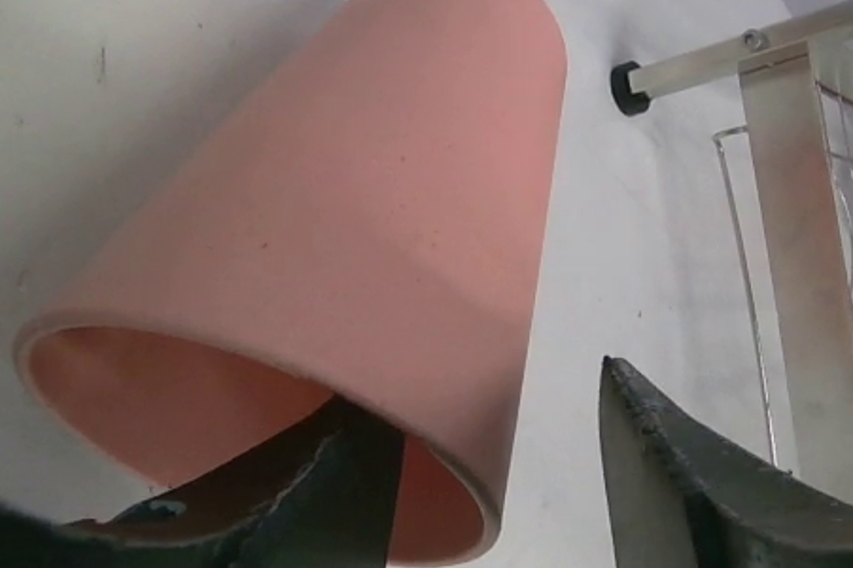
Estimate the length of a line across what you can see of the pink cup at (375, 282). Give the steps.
Real size ≈ 7.0 cm
Endpoints: (220, 130), (515, 418)
Size in the image = √((515 − 220)² + (418 − 130)²) = 412 px
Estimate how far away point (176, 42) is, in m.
0.17
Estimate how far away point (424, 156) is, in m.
0.13
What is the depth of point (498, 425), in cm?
12.1
